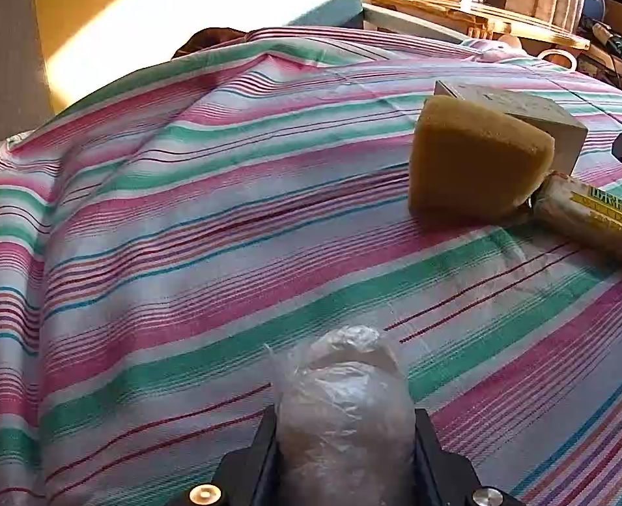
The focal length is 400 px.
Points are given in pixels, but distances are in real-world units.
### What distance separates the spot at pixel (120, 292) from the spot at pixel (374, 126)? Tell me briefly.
21.8 cm

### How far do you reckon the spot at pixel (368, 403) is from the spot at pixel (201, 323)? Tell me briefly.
Estimated: 8.4 cm.

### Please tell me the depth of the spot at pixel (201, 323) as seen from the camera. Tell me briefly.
The depth is 15.1 cm.

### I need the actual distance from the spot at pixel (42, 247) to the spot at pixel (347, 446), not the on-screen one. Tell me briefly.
About 21.6 cm, straight-line.

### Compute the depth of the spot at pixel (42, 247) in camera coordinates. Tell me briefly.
The depth is 20.4 cm.

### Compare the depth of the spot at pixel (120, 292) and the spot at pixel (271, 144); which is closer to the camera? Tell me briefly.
The spot at pixel (120, 292) is closer.

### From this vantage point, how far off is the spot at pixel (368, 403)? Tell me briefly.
It's 9.0 cm away.

